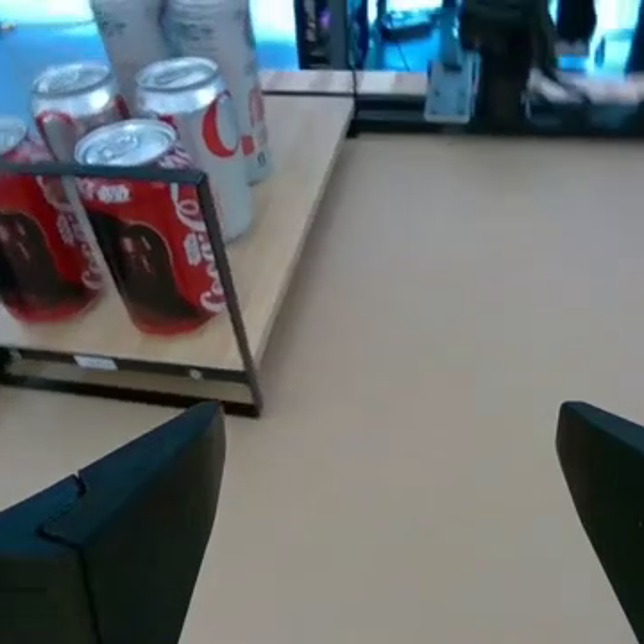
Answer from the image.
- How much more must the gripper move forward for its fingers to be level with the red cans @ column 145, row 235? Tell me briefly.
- Around 21.5 centimeters forward.
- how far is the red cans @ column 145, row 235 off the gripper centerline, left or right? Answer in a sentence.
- My estimate is 11.5 centimeters left.
